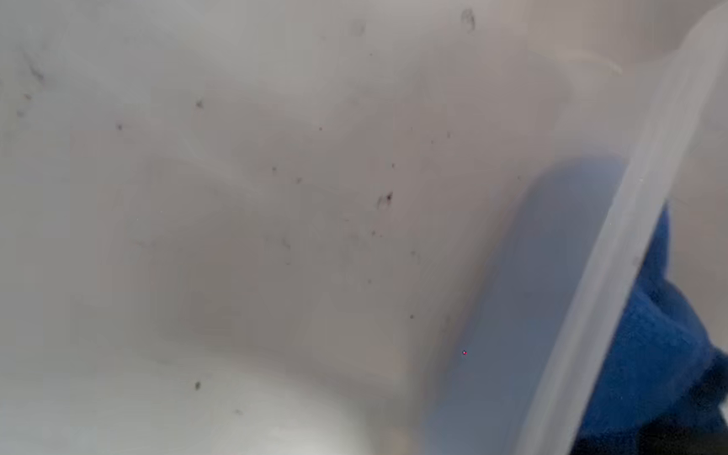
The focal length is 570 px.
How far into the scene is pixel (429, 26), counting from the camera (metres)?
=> ~0.135 metres.
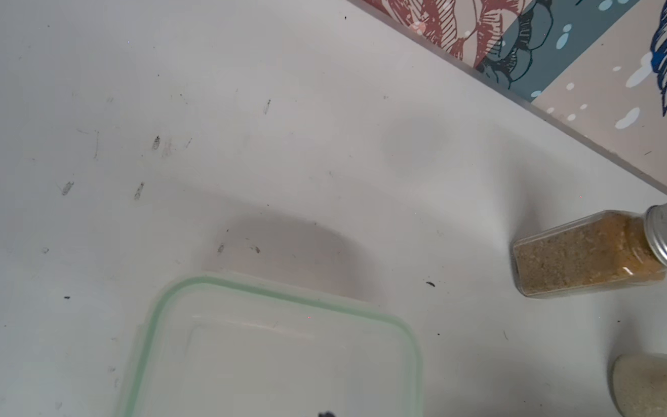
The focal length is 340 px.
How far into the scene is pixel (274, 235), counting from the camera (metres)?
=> ~0.247 metres.
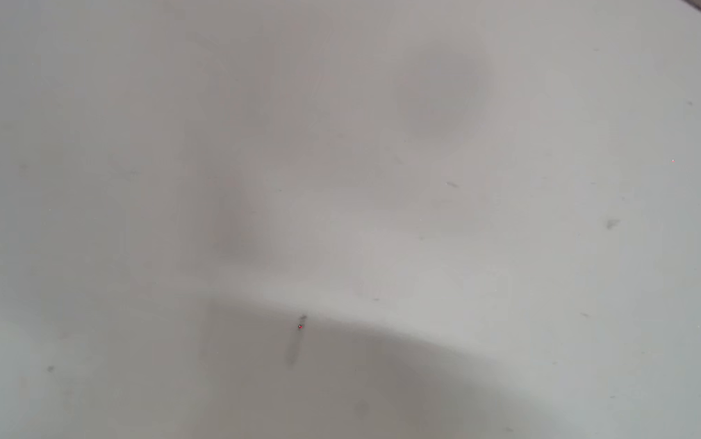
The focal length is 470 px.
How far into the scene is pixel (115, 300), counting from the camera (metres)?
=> ~0.120 metres.
